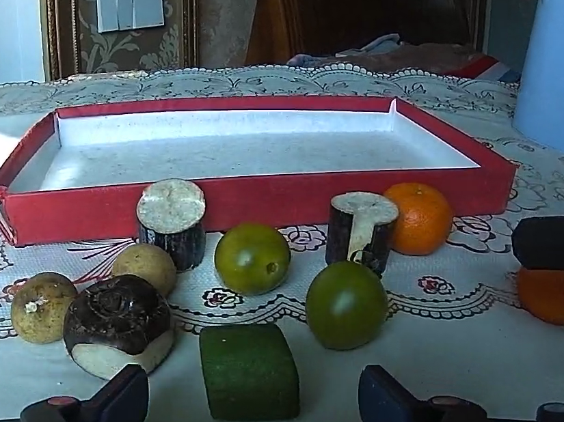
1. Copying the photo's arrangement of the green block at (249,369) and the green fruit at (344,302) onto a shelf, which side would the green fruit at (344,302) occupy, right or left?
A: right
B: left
A
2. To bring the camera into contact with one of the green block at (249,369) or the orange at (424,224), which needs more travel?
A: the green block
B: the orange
B
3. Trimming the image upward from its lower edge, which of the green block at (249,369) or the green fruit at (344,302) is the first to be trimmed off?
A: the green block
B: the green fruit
A
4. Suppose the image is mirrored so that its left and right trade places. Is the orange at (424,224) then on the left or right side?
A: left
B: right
A
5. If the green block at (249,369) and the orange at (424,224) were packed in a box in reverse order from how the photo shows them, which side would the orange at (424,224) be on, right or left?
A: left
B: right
A
